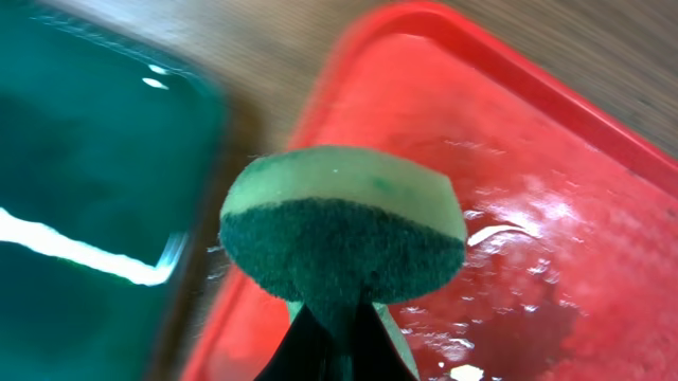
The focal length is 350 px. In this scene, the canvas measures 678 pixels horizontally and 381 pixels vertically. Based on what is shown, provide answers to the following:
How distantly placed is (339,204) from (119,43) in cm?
16.8

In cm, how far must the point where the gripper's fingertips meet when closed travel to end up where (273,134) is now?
12.7

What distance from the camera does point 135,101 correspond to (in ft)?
0.58

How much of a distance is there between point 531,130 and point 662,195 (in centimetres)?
12.6

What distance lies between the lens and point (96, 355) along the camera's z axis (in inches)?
8.33

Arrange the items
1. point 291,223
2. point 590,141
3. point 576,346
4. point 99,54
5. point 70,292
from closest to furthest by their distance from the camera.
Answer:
point 291,223
point 99,54
point 70,292
point 590,141
point 576,346

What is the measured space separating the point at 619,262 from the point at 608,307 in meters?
0.04

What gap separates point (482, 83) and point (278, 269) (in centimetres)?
18.2

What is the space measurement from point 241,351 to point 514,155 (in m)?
0.22

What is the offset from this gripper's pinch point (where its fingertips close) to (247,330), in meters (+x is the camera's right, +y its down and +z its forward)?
(-0.060, 0.058, 0.130)

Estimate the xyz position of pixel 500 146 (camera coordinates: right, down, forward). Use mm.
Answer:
(103, -29, 219)

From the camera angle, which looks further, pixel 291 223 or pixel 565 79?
pixel 565 79

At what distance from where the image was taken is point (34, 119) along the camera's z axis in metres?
0.17

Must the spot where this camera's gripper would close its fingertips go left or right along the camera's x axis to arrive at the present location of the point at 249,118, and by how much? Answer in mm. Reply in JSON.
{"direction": "left", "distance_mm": 50}

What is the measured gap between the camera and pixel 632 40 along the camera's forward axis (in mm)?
218

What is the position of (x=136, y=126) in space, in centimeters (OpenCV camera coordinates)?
(-10.8, -3.5, 18.0)

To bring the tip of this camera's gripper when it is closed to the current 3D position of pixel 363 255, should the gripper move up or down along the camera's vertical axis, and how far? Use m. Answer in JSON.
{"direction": "up", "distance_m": 0.020}

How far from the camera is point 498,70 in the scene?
19.9 centimetres

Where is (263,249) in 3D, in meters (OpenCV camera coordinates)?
(-0.017, 0.013, 0.076)

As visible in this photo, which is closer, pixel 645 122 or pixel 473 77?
pixel 473 77

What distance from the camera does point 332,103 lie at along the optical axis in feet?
0.63

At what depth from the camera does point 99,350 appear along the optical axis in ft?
0.69

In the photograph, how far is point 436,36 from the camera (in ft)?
0.62

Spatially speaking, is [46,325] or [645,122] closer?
[46,325]

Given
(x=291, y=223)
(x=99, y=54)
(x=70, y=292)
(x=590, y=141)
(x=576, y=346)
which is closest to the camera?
(x=291, y=223)

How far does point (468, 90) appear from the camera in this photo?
20.6cm

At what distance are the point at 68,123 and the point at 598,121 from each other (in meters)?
0.30
